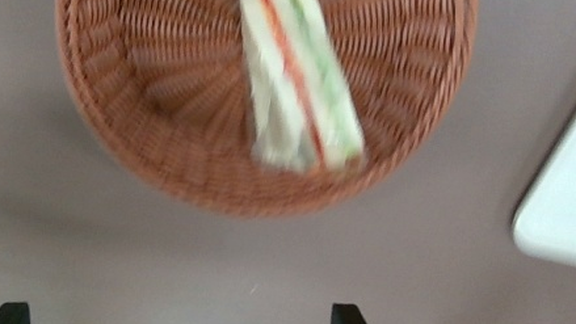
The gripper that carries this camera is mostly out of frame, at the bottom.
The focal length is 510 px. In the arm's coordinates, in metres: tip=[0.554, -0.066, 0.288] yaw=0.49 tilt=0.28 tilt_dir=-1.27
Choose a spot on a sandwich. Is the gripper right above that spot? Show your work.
Sandwich: at (307, 130)
Going straight down, the gripper lands at: (222, 66)
Gap right in the picture ≈ 0.057 m
Gap up in the picture ≈ -0.008 m
Picture right, in the arm's axes = (cos(yaw), sin(yaw)) = (cos(0.49), sin(0.49)) = (0.882, 0.471)
Picture up, in the arm's axes = (-sin(yaw), cos(yaw)) = (-0.471, 0.882)
Move = gap right × picture right + gap up × picture up = 0.057 × (0.882, 0.471) + (-0.008) × (-0.471, 0.882) = (0.054, 0.020) m
Target = tip + move = (0.554, -0.066) + (0.054, 0.020) = (0.608, -0.046) m
Distance to move = √(0.054² + 0.020²) = 0.058 m
Lined up (within 0.02 m)? 0.058 ≥ 0.02, so no
